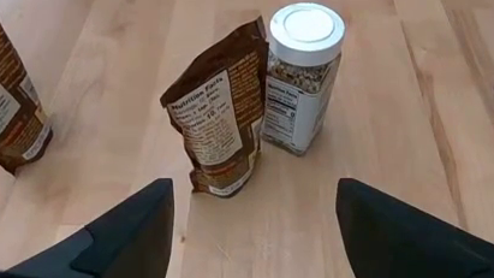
How far are the pincers' tips from the white-lidded jar near x=307, y=28? In inches, please. Return JSON. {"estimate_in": 6.0}
Along the tool's pointing axis, how far past the tip is the brown sachet near x=213, y=98? In inches, please. Return JSON. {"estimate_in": 4.6}
right of the claw: the brown sachet near x=213, y=98? Return JSON. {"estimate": false}
